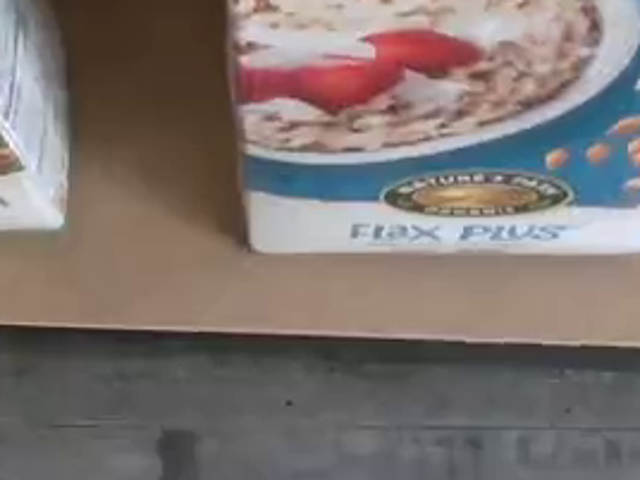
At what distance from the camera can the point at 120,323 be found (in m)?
0.456

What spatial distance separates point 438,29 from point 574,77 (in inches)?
1.68

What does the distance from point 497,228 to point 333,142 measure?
0.085 m

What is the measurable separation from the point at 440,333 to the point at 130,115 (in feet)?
0.402

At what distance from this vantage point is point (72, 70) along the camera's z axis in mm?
469

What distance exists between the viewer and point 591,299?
464mm

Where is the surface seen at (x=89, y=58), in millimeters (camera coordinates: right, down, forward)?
(-75, -59, 470)

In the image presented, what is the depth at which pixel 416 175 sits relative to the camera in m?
0.367

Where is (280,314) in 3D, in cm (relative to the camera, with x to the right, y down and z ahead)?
(-1.3, 2.4, 45.9)

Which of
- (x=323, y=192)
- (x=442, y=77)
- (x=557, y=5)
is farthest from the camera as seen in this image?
(x=323, y=192)

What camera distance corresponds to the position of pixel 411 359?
0.533 metres

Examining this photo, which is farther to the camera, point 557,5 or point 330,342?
point 330,342

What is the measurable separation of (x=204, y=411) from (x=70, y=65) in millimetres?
140

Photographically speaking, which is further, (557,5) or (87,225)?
(87,225)

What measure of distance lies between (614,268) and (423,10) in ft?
0.697

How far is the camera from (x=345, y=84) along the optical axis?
0.310 m

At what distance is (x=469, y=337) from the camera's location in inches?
18.21

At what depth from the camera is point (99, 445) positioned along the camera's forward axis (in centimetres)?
52.6

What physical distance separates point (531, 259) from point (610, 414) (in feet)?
0.324

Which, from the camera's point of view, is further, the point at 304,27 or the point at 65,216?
the point at 65,216

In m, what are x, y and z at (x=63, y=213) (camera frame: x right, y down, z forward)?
(-0.081, -0.008, 0.452)

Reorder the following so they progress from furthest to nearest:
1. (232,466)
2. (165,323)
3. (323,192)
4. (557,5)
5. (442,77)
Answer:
(232,466) > (165,323) > (323,192) > (442,77) > (557,5)

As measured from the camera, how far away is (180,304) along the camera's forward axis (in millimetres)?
458
